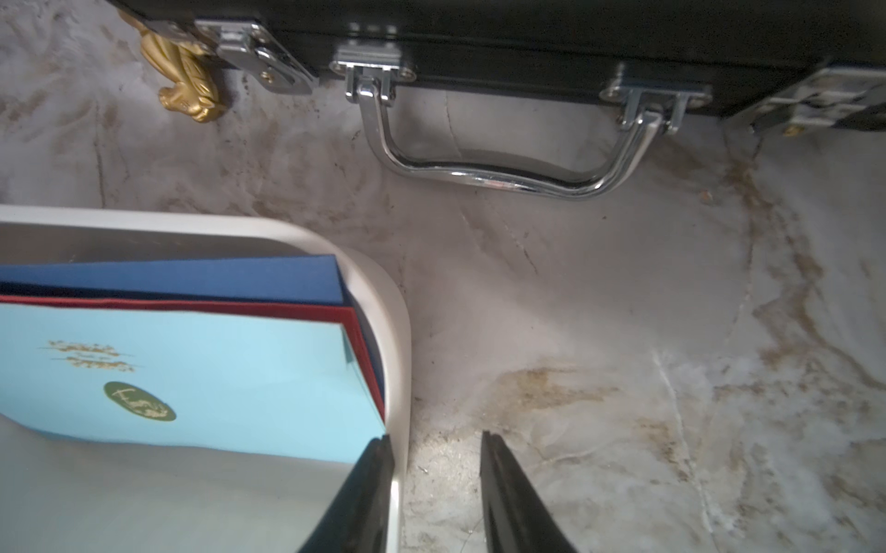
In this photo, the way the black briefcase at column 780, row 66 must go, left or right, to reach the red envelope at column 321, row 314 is left.
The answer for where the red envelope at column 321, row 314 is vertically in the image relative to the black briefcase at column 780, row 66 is down.
